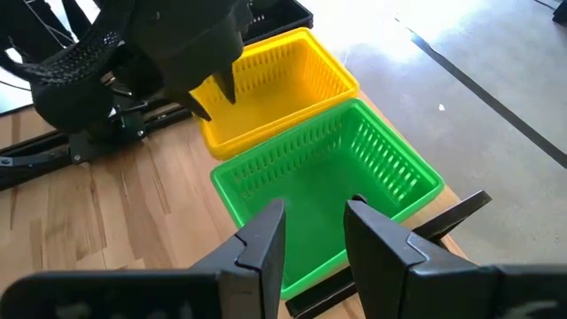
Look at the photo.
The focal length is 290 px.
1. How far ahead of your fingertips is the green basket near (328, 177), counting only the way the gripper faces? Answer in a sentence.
Counting only the direction the gripper points, the green basket near (328, 177) is ahead of the jaw tips by 0.173 m.
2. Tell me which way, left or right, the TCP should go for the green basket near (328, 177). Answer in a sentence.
To grasp the green basket near (328, 177), the jaws have to slide right.
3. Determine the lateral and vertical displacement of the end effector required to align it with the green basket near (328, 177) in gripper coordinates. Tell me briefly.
Shift 0.029 m to the right and 0.064 m down.
